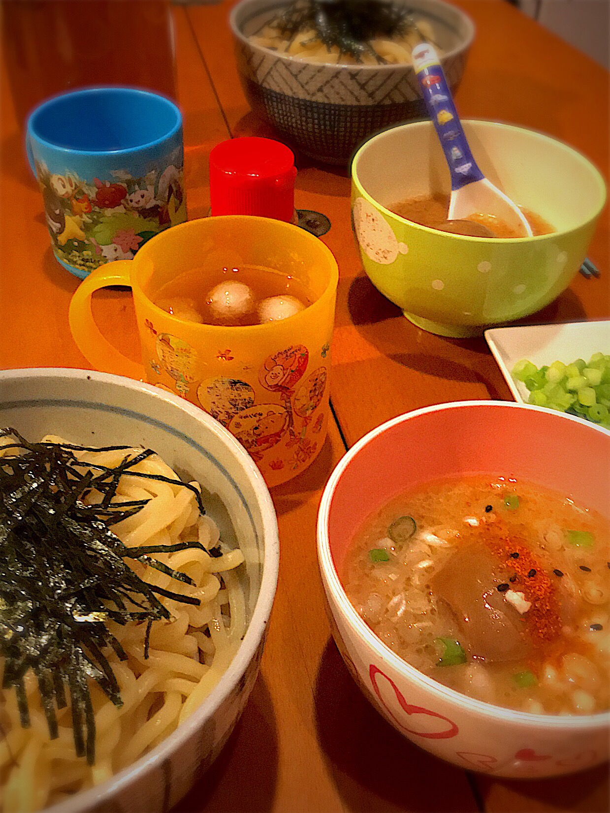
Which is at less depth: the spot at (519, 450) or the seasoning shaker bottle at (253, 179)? the spot at (519, 450)
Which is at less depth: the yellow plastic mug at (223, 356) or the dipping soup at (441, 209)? the yellow plastic mug
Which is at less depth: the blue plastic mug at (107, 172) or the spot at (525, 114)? the blue plastic mug at (107, 172)
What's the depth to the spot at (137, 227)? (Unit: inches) 17.9 inches
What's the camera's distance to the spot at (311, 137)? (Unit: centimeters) 54.0 centimeters
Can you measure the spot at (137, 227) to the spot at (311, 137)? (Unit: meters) 0.136 meters
